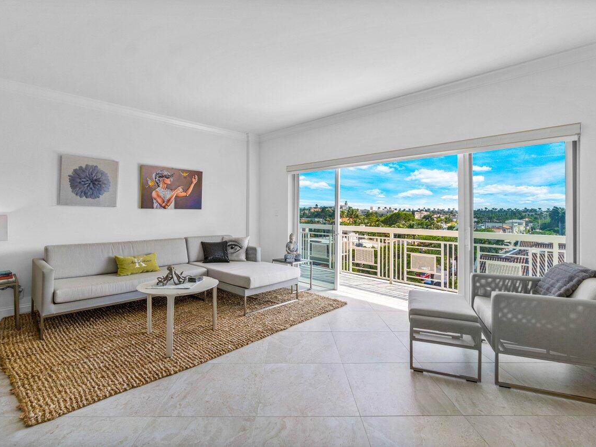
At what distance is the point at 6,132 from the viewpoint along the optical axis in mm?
3305

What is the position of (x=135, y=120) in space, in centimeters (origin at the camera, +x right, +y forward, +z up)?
(-231, 426, 146)

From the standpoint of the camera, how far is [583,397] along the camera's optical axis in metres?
1.95

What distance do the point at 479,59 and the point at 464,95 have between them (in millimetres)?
553

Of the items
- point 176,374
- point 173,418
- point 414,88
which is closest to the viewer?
point 173,418

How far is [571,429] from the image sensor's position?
1.67 metres

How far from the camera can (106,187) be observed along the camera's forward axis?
4005 mm

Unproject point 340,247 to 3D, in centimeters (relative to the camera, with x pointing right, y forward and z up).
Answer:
(67, 473, -38)

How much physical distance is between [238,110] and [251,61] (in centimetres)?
146

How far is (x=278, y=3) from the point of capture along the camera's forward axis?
2.03 m

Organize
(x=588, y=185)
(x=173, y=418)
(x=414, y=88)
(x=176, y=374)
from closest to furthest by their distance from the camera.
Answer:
(x=173, y=418)
(x=176, y=374)
(x=588, y=185)
(x=414, y=88)

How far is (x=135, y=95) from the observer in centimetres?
368

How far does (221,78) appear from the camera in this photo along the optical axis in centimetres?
319

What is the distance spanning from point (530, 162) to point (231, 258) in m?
3.95

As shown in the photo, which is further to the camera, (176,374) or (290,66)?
(290,66)

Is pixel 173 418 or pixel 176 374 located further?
pixel 176 374

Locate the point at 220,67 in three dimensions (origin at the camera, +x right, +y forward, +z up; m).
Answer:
(-0.77, 2.96, 1.54)

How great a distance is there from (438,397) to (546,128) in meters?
2.58

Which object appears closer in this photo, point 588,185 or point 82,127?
point 588,185

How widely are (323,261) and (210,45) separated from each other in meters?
3.40

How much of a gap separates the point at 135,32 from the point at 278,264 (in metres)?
3.11

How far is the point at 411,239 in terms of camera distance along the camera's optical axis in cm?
516

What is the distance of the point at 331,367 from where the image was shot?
2.36 metres
